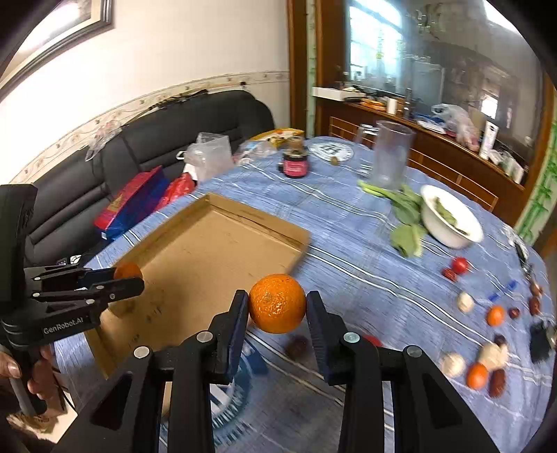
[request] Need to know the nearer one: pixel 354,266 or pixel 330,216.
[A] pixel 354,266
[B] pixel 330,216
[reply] A
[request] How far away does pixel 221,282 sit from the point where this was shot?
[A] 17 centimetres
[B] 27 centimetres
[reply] B
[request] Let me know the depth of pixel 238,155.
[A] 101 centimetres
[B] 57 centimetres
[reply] A
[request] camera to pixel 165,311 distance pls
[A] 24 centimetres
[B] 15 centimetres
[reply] A
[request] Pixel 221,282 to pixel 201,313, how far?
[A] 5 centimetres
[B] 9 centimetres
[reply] A
